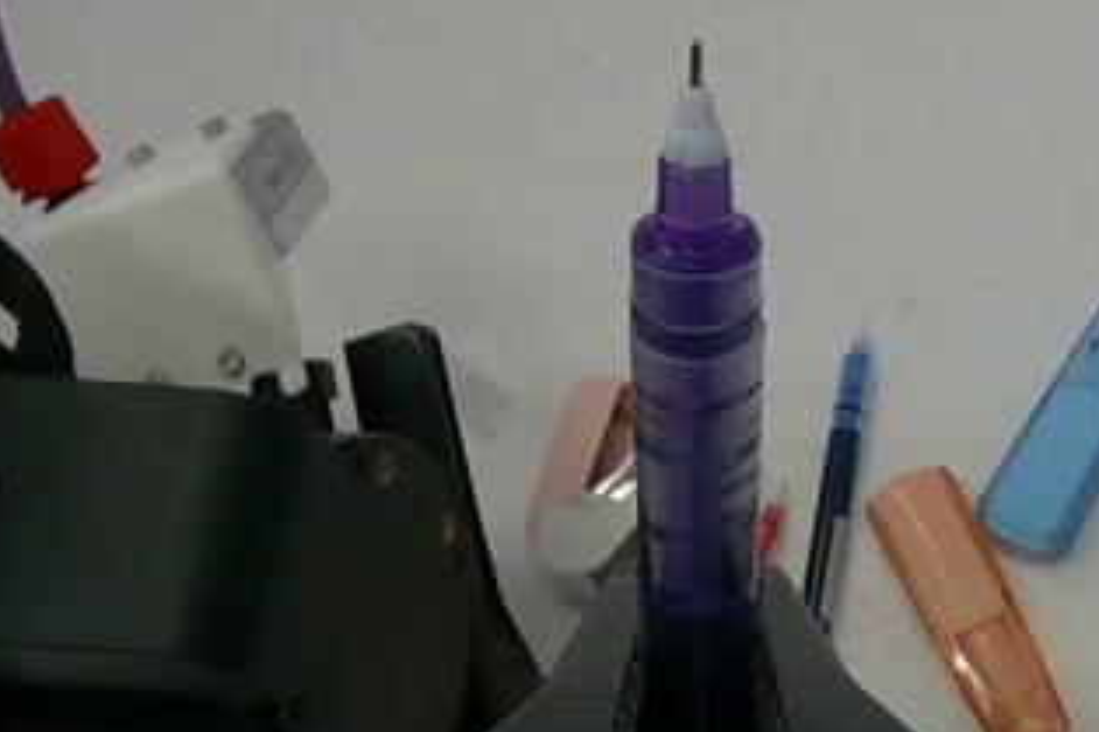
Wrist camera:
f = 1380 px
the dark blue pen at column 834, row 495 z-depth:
39.4 centimeters
